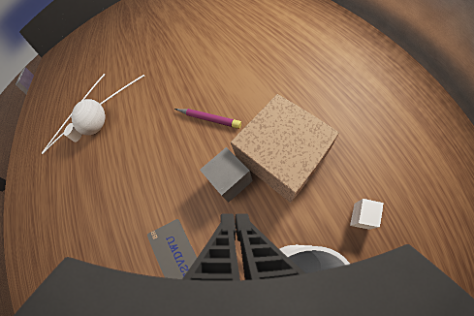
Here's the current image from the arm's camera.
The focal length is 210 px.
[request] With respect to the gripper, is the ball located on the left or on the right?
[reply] That's left.
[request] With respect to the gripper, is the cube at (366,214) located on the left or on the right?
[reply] That's right.
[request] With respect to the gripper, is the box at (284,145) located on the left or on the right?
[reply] That's right.
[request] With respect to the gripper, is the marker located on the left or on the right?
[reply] That's left.
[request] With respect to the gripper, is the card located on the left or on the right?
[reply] That's left.
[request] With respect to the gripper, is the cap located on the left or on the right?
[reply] That's left.
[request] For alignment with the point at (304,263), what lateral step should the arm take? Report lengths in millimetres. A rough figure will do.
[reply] 88 mm to the right to line up with the point at (304,263).
